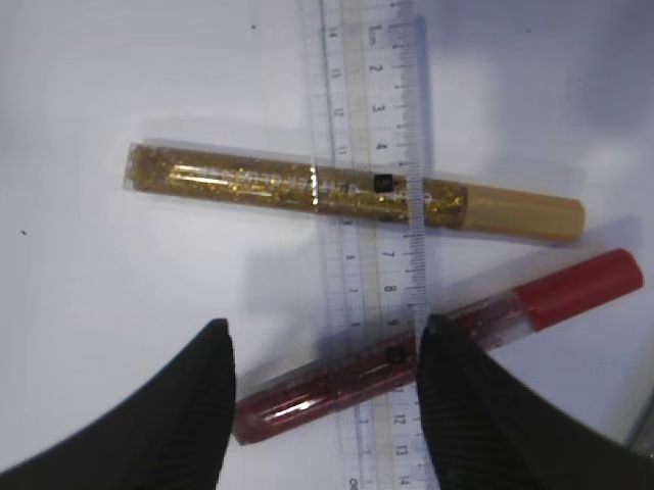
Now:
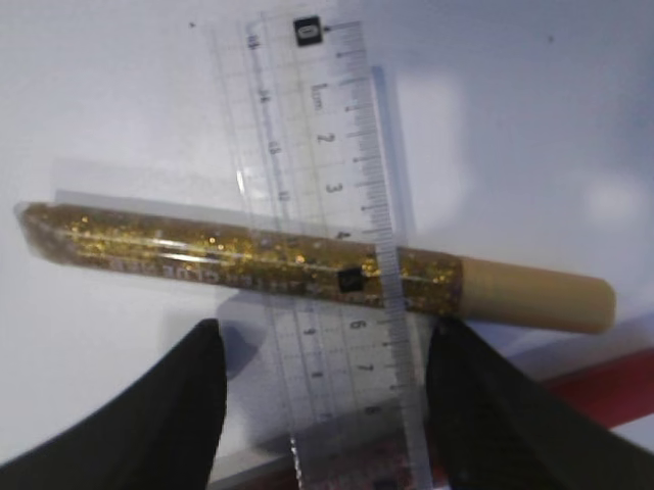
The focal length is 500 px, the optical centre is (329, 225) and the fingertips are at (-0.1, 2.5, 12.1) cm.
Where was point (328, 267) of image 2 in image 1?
[369, 192]
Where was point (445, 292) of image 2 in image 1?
[456, 212]
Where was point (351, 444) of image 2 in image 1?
[372, 343]
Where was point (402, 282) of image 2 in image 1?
[423, 205]
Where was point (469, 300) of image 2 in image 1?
[474, 218]
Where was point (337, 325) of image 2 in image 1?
[374, 239]
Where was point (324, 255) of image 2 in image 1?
[366, 181]
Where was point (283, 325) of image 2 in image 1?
[331, 242]
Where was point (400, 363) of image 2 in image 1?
[416, 269]
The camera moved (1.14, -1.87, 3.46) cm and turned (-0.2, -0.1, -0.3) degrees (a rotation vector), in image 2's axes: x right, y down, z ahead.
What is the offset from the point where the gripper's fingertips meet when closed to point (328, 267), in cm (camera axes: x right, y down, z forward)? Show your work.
Match in image 1: (369, 192)
Lens distortion: small
With the camera's turn undone = (369, 192) rotated by (0.2, 0.1, 0.3) degrees = (370, 190)
Parallax in y = 190 − 267 = -77 px
Pixels from centre = 190 − 225 = -35 px
Depth = (focal length × move down − pixels from centre × move ahead) ÷ parallax = (500 × (-1.87) − (-35) × 3.46) ÷ (-77) = (-935 − (-121.1)) ÷ (-77) = -813.9 ÷ (-77) = 10.6 cm
Right of the camera = (x − centre x) × depth ÷ focal length = (328 − 329) × 10.6 ÷ 500 = 0.0 cm
Down from the camera = (y − centre y) × depth ÷ focal length = (267 − 225) × 10.6 ÷ 500 = 0.9 cm
From the fingertips = (right, down, depth) − fingertips = (0.0, 0.9, 10.6) − (-0.1, 2.5, 12.1) = (0.1, -1.6, -1.5) cm
Would the fingertips close on that exact spot? no
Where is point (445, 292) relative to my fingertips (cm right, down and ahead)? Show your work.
Match in image 1: (456, 212)
Lens distortion: small
With the camera's turn undone = (456, 212) rotated by (0.2, 0.1, 0.3) degrees = (457, 211)
Parallax in y = 211 − 292 = -81 px
Pixels from centre = 211 − 225 = -14 px
Depth = (focal length × move down − pixels from centre × move ahead) ÷ parallax = (500 × (-1.87) − (-14) × 3.46) ÷ (-81) = (-935 − (-48.44)) ÷ (-81) = -886.56 ÷ (-81) = 10.9 cm
Right of the camera = (x − centre x) × depth ÷ focal length = (445 − 329) × 10.9 ÷ 500 = 2.5 cm
Down from the camera = (y − centre y) × depth ÷ focal length = (292 − 225) × 10.9 ÷ 500 = 1.5 cm
From the fingertips = (right, down, depth) − fingertips = (2.5, 1.5, 10.9) − (-0.1, 2.5, 12.1) = (2.6, -1.0, -1.2) cm
Would the fingertips close on that exact spot? maybe
